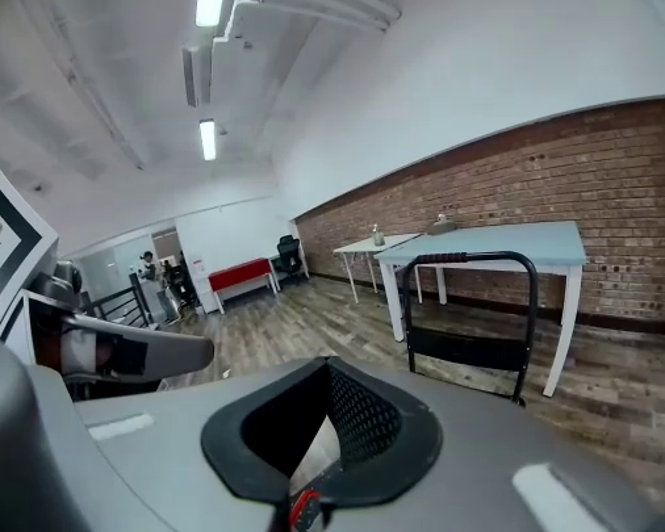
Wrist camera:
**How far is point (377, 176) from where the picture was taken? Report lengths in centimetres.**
196.7 cm.

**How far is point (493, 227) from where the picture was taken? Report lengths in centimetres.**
121.6 cm.

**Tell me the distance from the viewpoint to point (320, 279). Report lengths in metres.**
4.042 m.

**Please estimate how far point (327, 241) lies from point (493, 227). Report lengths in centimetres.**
264.8 cm.

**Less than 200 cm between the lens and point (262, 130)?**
No.

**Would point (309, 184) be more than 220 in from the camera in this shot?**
No.

